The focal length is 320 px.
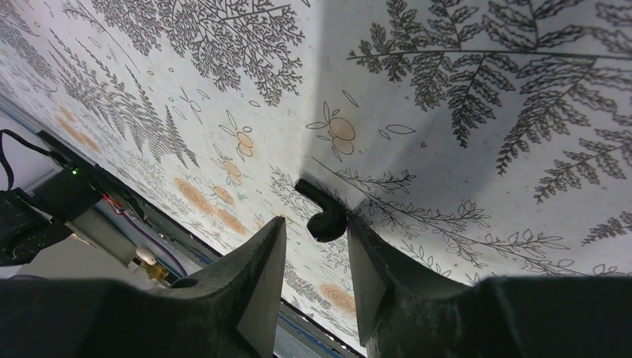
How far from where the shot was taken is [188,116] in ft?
0.563

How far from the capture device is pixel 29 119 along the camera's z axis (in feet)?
1.528

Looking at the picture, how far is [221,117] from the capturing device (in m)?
0.153

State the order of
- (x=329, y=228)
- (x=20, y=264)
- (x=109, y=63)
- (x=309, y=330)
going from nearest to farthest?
(x=329, y=228) < (x=109, y=63) < (x=309, y=330) < (x=20, y=264)

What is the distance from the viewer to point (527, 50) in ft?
0.214

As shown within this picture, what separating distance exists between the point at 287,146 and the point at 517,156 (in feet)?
0.283

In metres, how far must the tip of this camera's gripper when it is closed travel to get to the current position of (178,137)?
0.110

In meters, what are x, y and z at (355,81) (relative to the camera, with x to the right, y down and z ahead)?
(0.011, -0.030, 0.095)

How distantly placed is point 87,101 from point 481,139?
0.287 metres

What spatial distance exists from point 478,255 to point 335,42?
0.089 metres

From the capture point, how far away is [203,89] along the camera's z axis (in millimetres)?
146

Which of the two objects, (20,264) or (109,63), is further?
(20,264)

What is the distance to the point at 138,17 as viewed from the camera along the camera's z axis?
0.134m

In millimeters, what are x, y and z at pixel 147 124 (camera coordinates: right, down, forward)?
(-114, -38, 214)

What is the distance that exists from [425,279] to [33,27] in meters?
0.279

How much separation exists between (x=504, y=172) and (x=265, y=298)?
0.251ft

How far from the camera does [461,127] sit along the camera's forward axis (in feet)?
0.282

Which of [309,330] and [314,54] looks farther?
[309,330]

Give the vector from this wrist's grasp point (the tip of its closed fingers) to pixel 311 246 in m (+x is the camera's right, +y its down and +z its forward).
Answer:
(-0.004, 0.021, 0.050)

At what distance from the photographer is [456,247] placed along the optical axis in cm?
12.2

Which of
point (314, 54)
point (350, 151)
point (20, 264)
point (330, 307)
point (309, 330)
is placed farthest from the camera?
point (20, 264)

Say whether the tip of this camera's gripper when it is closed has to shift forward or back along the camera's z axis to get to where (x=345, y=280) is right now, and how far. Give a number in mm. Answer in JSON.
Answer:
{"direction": "forward", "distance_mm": 59}

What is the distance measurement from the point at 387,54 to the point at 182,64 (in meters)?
0.098

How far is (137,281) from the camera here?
908 mm

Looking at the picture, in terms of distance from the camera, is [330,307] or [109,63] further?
[330,307]

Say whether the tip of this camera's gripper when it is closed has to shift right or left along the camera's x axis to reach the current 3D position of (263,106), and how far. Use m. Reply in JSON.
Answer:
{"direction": "left", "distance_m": 0.021}

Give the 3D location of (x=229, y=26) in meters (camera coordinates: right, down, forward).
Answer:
(-0.030, -0.053, 0.108)
